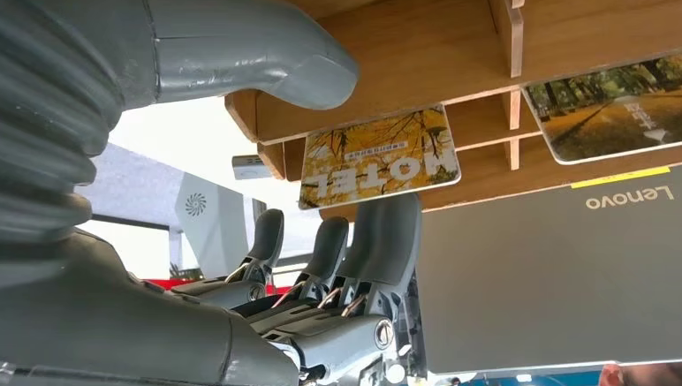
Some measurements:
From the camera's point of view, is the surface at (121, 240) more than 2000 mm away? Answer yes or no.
yes
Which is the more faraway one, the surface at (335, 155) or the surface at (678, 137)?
the surface at (335, 155)
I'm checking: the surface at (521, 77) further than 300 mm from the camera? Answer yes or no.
no
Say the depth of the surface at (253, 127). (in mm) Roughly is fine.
158 mm
